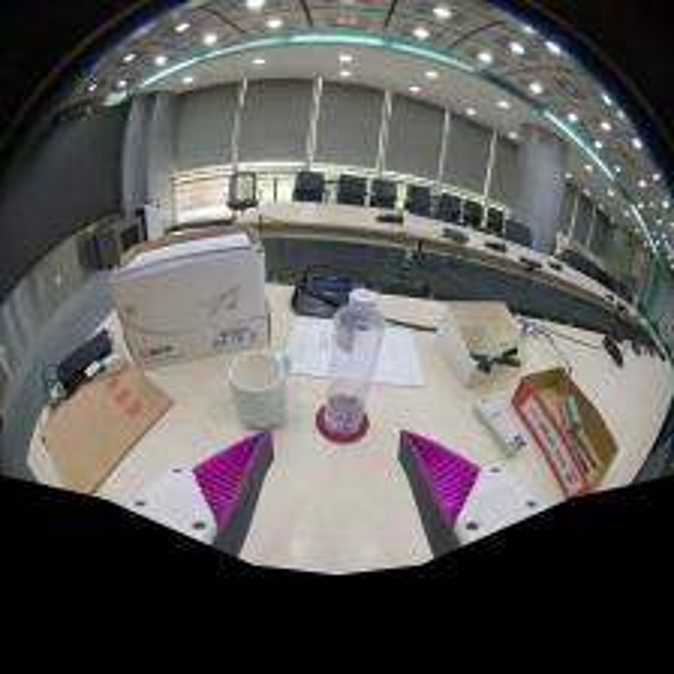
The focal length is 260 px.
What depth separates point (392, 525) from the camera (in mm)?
288

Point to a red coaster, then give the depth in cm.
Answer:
(344,437), 40.6 cm

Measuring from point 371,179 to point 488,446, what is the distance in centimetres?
510.3

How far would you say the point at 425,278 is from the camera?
2.123 meters

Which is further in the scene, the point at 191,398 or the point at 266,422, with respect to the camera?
the point at 191,398

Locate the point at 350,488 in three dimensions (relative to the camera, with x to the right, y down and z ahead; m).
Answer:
(0.017, 0.221, 0.333)

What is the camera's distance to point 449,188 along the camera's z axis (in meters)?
4.643

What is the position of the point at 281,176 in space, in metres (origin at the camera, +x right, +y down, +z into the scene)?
(-1.038, -2.889, 4.049)

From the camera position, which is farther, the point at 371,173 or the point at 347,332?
the point at 371,173

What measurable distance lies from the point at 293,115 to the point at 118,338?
4869 mm

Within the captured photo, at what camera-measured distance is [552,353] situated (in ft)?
2.210

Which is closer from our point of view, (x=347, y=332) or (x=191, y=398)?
(x=347, y=332)

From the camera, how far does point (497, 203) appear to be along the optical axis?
4835 millimetres

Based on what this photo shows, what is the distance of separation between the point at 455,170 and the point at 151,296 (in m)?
6.011

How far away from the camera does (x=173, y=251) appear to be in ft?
1.534

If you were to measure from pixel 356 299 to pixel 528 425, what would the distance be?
1.572 feet

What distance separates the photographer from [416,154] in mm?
4160

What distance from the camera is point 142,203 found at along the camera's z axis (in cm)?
296.5
